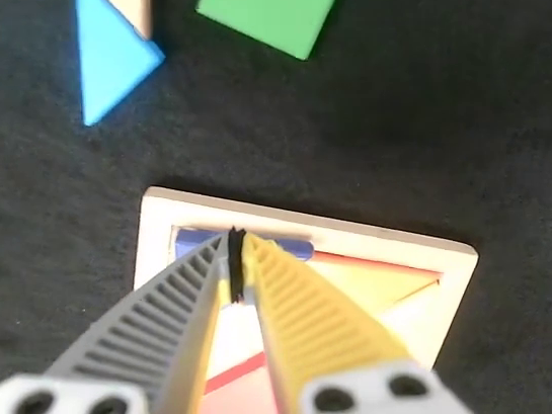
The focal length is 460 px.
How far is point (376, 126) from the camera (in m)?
0.141
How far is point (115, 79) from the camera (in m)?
0.130
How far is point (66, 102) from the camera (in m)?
0.137
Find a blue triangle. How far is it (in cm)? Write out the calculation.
Position in the image: (115, 59)
Endpoints: (79, 47), (152, 42)
Apparent span = √((152 - 79)² + (47 - 42)²) = 73 px
True span ≈ 2.0 cm
Depth = focal length × true span / apparent span = 460 × 2.0 / 73 = 12.6 cm
